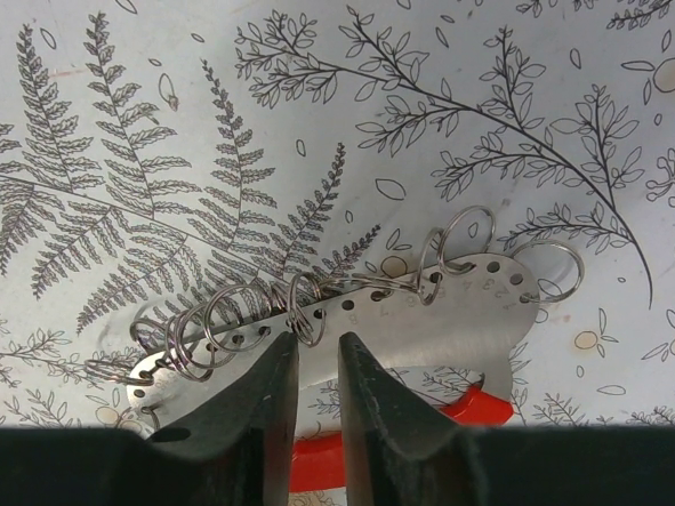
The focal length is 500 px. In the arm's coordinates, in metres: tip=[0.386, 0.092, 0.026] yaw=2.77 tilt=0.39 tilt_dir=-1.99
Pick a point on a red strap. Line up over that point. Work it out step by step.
Red strap: pixel (477, 408)
Where the gripper would land: (316, 305)
Error right in the image ≈ 0.062 m
Error up in the image ≈ -0.048 m
Image right, in the arm's axes = (cos(yaw), sin(yaw)) = (cos(2.77), sin(2.77)) = (-0.932, 0.363)
Image up, in the arm's axes = (-sin(yaw), cos(yaw)) = (-0.363, -0.932)
Move = error right · image right + error up · image up = 0.062 · (-0.932, 0.363) + (-0.048) · (-0.363, -0.932) = (-0.040, 0.067) m
New position = tip + move = (0.386, 0.092) + (-0.040, 0.067) = (0.346, 0.159) m
Length of the move = √((-0.040)² + 0.067²) = 0.078 m
Lined up to begin with (within 0.02 m)? 0.078 ≥ 0.02, so no
